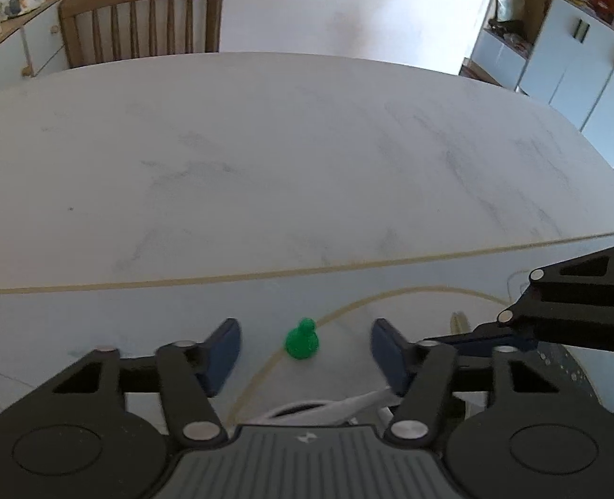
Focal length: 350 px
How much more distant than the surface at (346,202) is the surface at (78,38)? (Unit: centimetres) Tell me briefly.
Close to 43.8 cm.
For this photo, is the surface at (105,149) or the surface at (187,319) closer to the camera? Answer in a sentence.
It's the surface at (187,319).
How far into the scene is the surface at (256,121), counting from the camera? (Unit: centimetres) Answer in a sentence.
I'd estimate 27.8 cm.
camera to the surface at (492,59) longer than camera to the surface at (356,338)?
yep
